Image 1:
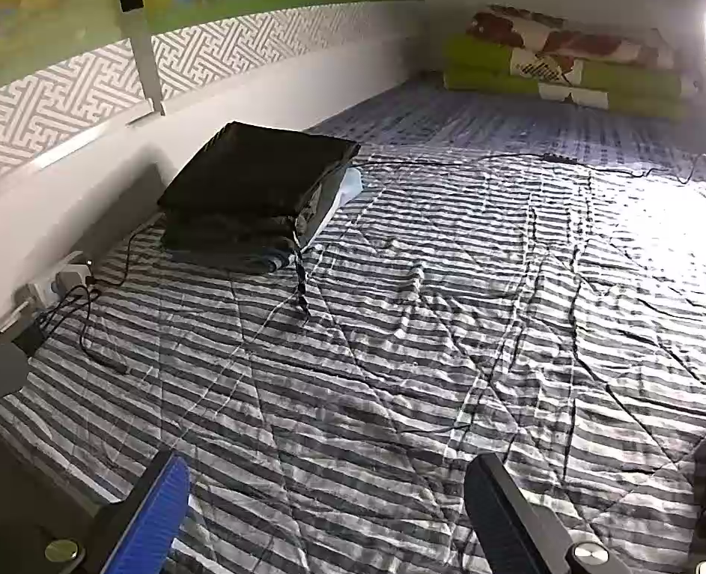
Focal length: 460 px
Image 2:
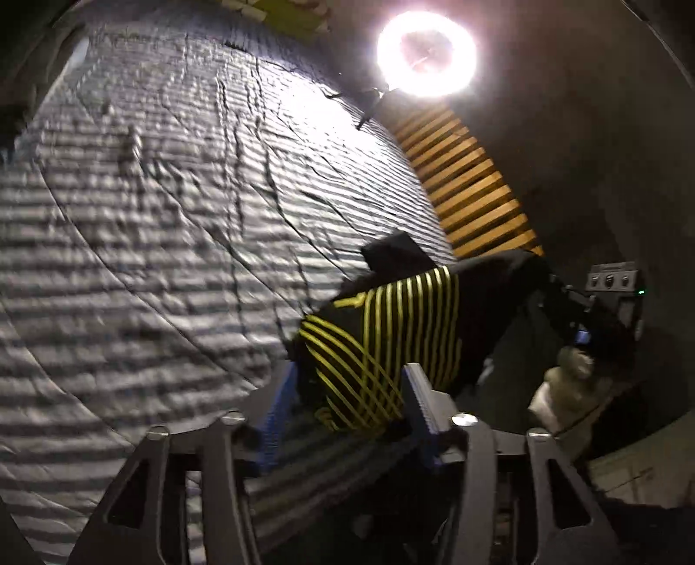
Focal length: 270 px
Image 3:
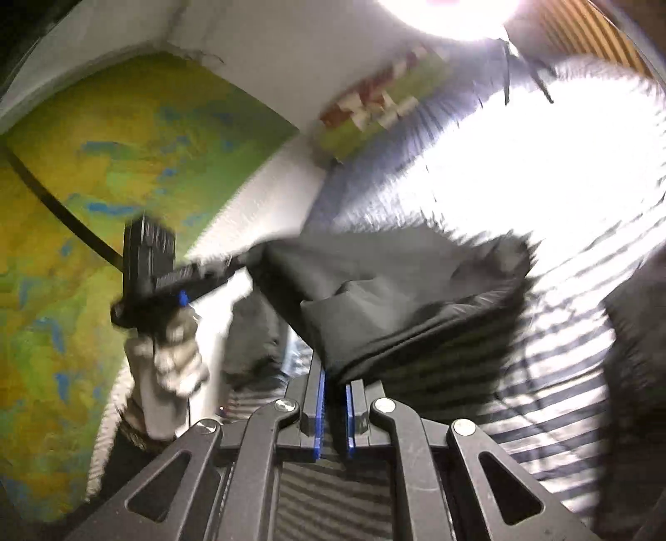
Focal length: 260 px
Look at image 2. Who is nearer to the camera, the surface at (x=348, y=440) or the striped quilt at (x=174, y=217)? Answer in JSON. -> {"answer": "striped quilt at (x=174, y=217)"}
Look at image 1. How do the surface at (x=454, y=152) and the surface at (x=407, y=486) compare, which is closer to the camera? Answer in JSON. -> {"answer": "surface at (x=407, y=486)"}
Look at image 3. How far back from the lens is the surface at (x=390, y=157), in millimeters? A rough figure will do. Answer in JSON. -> {"answer_mm": 810}
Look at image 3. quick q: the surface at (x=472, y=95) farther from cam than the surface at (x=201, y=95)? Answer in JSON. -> {"answer": false}
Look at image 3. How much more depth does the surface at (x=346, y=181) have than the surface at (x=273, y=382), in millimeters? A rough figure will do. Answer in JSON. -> {"answer_mm": 520}
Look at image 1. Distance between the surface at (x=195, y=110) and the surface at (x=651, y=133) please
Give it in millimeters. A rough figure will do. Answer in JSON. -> {"answer_mm": 1172}
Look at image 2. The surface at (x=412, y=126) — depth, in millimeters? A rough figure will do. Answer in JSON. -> {"answer_mm": 897}
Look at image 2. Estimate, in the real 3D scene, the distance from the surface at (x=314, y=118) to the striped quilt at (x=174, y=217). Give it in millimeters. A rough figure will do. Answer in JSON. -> {"answer_mm": 451}
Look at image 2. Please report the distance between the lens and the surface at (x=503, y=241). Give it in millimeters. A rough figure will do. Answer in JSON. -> {"answer_mm": 763}
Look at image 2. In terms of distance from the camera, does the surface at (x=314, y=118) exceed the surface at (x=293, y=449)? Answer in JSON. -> {"answer": true}
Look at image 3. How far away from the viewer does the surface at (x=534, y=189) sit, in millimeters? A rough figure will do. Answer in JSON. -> {"answer_mm": 257}
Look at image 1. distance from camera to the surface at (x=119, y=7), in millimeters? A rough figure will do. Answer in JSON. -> {"answer_mm": 647}
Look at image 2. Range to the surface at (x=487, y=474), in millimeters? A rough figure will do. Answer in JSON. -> {"answer_mm": 52}
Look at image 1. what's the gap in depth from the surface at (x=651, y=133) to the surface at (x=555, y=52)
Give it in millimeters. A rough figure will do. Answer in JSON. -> {"answer_mm": 245}
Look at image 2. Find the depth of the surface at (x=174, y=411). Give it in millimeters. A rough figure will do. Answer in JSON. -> {"answer_mm": 166}
